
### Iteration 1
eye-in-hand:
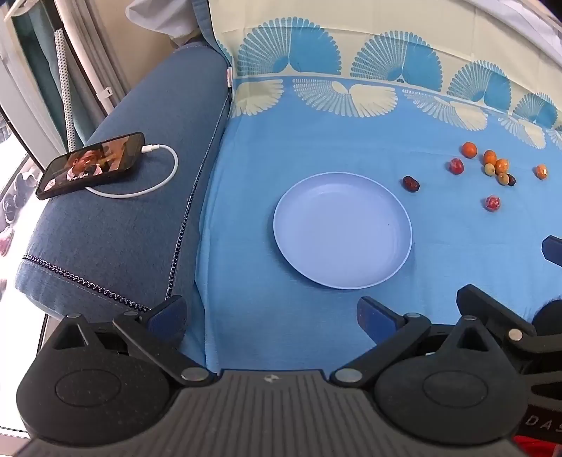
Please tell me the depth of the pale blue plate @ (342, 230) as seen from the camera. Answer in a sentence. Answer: Its depth is about 36.6 cm.
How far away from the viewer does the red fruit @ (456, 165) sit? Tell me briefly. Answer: About 39.7 cm.
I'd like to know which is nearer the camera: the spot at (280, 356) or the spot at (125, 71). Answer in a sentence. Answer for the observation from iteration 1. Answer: The spot at (280, 356) is closer.
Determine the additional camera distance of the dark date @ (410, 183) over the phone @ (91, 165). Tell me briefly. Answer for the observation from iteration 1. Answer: by 14.2 cm

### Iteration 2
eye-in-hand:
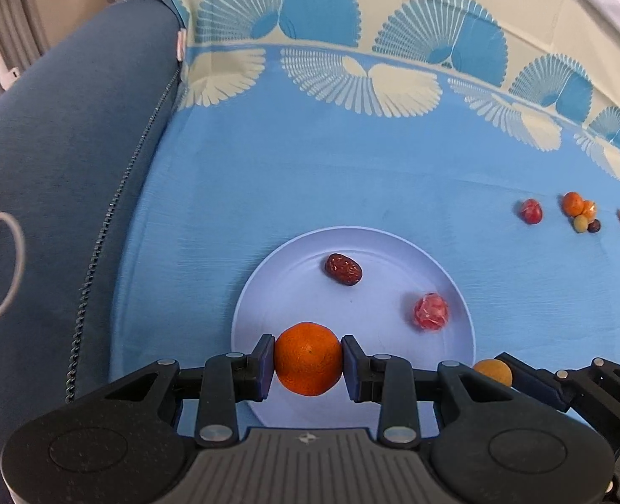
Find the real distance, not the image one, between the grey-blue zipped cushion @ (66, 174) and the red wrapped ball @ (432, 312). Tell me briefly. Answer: Looks like 31.3 cm.
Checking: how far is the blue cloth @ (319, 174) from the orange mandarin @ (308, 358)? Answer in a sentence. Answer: They're about 24.7 cm apart.
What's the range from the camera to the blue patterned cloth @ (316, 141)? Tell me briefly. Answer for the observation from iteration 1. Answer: Depth: 48.9 cm.
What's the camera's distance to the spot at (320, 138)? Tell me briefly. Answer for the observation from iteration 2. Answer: 36.9 cm.
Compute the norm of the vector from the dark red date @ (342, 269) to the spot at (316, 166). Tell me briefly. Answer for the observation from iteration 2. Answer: Looks like 14.0 cm.
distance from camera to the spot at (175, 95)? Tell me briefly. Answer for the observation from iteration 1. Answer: Depth: 38.5 cm.
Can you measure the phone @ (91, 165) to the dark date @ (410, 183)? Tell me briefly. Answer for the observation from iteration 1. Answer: Close to 47.3 cm.
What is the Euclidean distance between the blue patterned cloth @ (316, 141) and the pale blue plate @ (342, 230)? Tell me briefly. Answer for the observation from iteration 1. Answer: Somewhere around 21.8 cm.
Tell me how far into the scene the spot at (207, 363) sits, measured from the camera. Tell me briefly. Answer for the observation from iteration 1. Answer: Approximately 26.7 cm.
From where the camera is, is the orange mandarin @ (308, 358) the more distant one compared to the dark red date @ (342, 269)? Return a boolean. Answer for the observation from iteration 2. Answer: False
